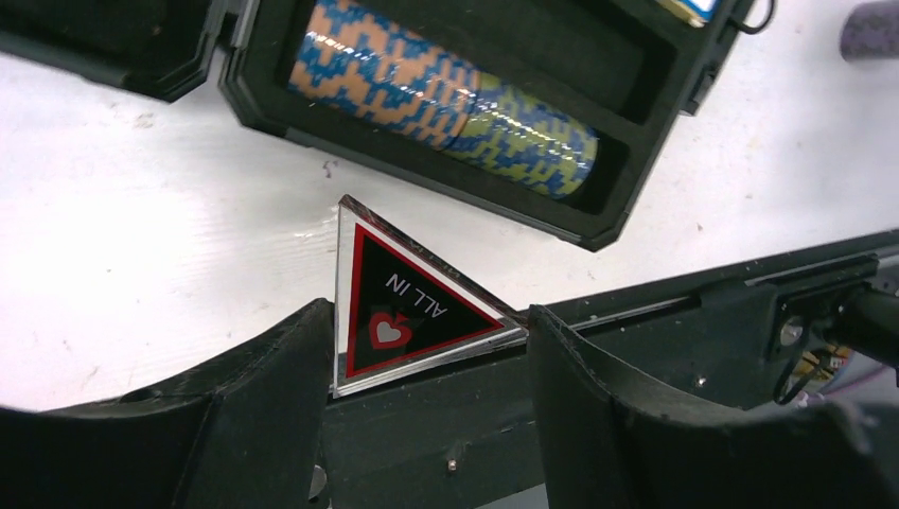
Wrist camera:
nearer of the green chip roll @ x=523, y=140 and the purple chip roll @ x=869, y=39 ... The green chip roll.
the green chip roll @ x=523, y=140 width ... 1.5 in.
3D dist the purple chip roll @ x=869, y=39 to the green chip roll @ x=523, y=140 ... 12.3 in.
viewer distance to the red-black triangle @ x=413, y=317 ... 5.5 in.
